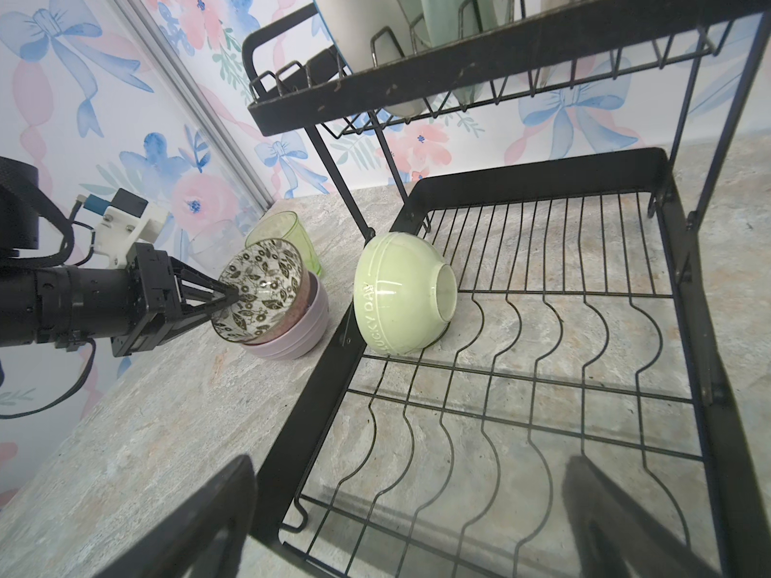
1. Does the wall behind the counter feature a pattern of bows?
Yes, the wall is decorated with bows.
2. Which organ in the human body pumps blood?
The heart
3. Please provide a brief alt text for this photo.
Robot gripper handling bowls beside a dish rack
4. How far left or right should I steer the arm to line up with the pale green bowl at (397, 300)?
left by 0.7 cm
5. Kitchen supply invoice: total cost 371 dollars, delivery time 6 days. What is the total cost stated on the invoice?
371 dollars
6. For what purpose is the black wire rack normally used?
Draining and storing dishes
